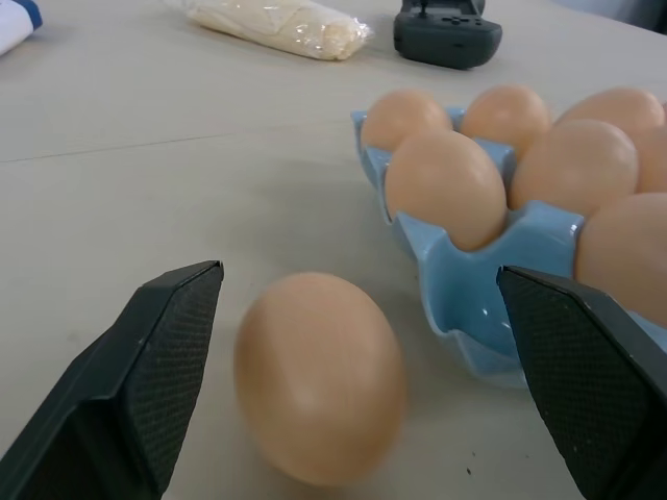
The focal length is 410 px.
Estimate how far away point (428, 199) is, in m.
0.137
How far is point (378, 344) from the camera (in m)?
0.097
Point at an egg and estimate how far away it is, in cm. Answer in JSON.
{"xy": [320, 382], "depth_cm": 8.7}
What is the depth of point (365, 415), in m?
0.088
